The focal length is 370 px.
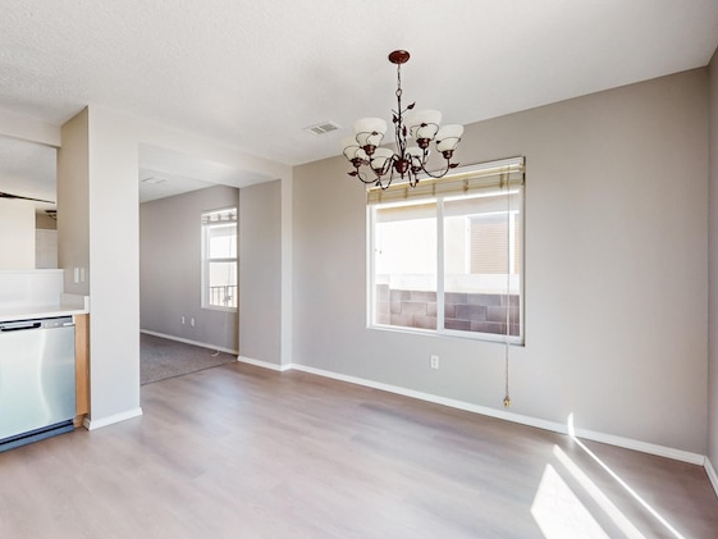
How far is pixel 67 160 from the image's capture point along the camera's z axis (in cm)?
330

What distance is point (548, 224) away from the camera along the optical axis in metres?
2.94

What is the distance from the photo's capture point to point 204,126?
3437mm

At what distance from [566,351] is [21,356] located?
13.4 ft

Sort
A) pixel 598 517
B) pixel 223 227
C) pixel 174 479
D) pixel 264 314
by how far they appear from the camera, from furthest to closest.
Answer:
pixel 223 227 → pixel 264 314 → pixel 174 479 → pixel 598 517

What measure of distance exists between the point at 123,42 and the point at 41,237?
7.43 meters

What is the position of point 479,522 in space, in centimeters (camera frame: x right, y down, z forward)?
(62, 130, 188)

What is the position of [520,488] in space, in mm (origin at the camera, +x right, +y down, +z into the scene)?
(957, 1295, 2173)

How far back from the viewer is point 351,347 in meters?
4.18

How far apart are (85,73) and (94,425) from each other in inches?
104

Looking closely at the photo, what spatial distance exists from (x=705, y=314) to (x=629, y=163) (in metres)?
1.13

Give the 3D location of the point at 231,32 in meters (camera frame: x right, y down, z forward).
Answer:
(-0.71, -1.32, 2.06)

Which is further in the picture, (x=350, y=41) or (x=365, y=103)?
(x=365, y=103)

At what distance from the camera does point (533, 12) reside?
1873mm

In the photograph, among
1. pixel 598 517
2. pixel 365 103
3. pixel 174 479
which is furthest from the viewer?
pixel 365 103

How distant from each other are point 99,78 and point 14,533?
2705 millimetres

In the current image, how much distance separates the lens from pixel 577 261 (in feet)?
9.23

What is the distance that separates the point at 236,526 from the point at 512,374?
2322mm

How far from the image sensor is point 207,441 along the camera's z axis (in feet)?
9.13

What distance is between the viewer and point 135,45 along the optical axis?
7.17 ft

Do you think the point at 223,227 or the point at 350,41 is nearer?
the point at 350,41

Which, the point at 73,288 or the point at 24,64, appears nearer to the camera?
the point at 24,64

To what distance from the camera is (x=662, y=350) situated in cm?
250
